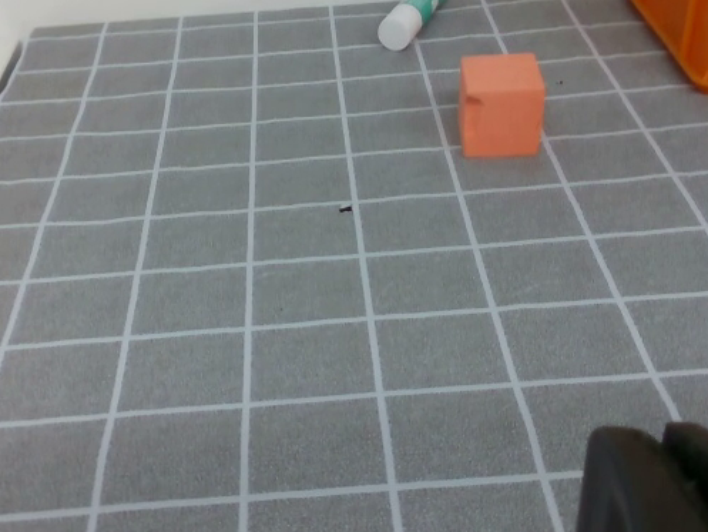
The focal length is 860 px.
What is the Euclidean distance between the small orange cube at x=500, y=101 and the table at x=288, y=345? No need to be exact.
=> about 17 cm
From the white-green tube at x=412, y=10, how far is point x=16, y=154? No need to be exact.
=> about 25 cm
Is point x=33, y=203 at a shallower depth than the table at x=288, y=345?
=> no
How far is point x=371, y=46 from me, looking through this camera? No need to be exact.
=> about 54 cm
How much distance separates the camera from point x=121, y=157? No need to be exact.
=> about 46 cm
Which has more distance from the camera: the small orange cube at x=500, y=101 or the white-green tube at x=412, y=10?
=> the white-green tube
